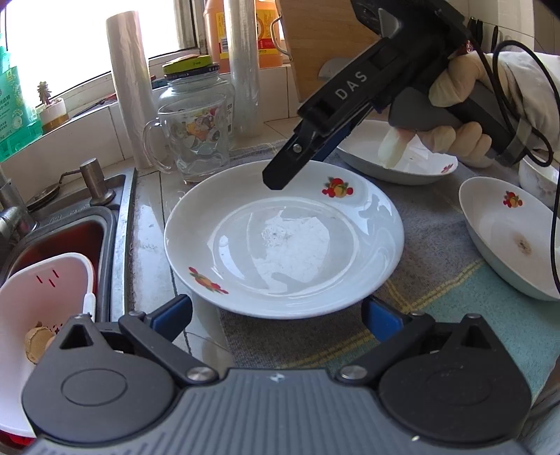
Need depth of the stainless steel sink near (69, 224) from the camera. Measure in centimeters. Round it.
27 cm
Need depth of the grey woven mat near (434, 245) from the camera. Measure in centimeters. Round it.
19 cm
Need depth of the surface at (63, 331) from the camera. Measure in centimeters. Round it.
7 cm
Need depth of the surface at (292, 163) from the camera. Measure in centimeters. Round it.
16 cm
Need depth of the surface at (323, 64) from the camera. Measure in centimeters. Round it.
36 cm
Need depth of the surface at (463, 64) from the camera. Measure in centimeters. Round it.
11 cm
